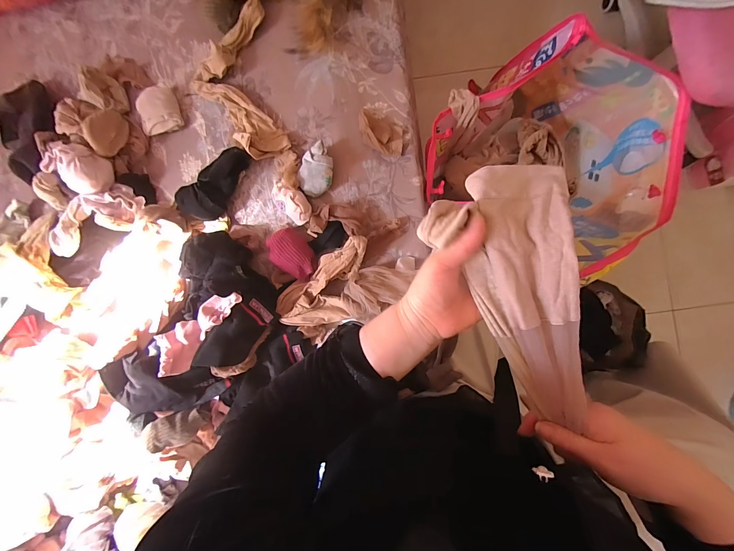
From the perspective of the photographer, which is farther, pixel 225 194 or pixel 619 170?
pixel 619 170

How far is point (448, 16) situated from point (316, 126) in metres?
0.920

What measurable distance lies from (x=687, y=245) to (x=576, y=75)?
0.802 m

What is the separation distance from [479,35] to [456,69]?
0.406 ft

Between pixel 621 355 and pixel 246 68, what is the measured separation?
102.4 centimetres

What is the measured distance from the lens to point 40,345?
1.713 feet

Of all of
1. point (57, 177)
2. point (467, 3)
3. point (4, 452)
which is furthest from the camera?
point (467, 3)

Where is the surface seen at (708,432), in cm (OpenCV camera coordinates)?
(53.9, 24.8, 48.7)

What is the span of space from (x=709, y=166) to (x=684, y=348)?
0.606 meters

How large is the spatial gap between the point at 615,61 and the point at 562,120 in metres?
0.215

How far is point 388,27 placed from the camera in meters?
0.560

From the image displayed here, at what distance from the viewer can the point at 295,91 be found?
1.793 ft

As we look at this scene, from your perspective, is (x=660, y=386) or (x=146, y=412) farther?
(x=660, y=386)

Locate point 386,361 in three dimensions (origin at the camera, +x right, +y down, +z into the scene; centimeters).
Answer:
(1.8, 7.9, 28.4)

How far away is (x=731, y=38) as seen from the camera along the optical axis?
48.5 centimetres

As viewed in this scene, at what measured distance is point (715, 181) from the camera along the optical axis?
2.843 feet

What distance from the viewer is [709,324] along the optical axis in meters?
1.002

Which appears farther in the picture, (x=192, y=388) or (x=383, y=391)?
(x=192, y=388)

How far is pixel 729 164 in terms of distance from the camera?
0.826 metres

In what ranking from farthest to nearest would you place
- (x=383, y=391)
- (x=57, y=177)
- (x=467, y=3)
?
(x=467, y=3) > (x=57, y=177) > (x=383, y=391)

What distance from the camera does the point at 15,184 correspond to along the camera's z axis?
56.4 centimetres

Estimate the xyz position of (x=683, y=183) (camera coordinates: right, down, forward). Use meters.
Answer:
(1.040, -0.301, 1.013)

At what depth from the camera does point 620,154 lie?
2.098 feet
